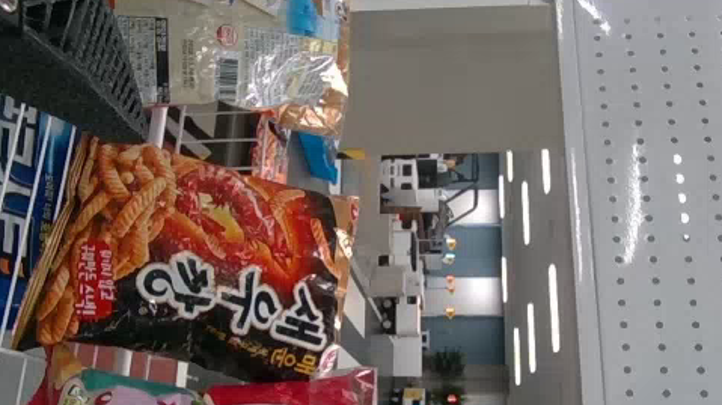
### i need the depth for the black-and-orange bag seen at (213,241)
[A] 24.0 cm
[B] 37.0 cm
B

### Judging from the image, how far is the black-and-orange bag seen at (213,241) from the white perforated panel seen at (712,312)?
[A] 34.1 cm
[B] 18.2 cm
A

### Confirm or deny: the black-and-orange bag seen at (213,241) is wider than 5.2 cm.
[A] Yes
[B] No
A

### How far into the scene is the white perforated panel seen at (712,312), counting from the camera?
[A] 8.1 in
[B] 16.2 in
B

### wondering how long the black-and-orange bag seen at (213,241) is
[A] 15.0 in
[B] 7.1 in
B

